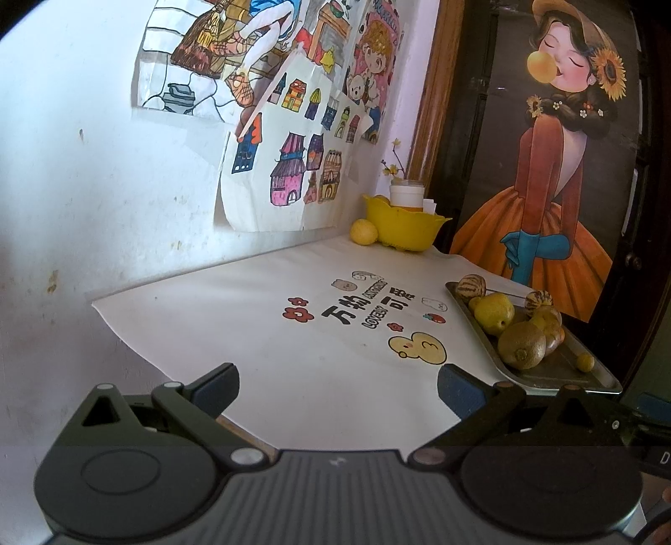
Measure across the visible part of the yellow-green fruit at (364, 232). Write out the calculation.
Real span ≈ 6.0 cm
Edge pixels: (349, 232), (377, 232)
Span in the image = 377 − 349 = 28 px
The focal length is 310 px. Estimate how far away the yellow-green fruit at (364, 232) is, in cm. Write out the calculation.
Distance from the camera = focal length × real span / span in the image = 310 × 6.0 / 28 = 66.4 cm
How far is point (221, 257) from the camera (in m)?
0.38
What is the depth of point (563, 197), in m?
0.80
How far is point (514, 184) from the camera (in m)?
0.87
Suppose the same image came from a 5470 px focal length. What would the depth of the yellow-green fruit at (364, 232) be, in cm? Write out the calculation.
Distance from the camera = focal length × real span / span in the image = 5470 × 6.0 / 28 = 1172.1 cm
